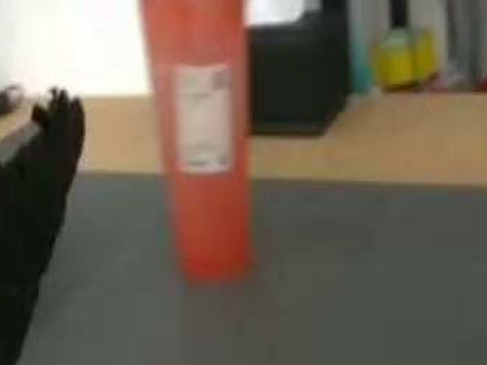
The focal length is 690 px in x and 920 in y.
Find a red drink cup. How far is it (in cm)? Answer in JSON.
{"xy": [195, 22], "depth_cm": 47.0}
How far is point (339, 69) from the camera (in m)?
0.87
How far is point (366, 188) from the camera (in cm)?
65.0
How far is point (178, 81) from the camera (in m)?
0.48
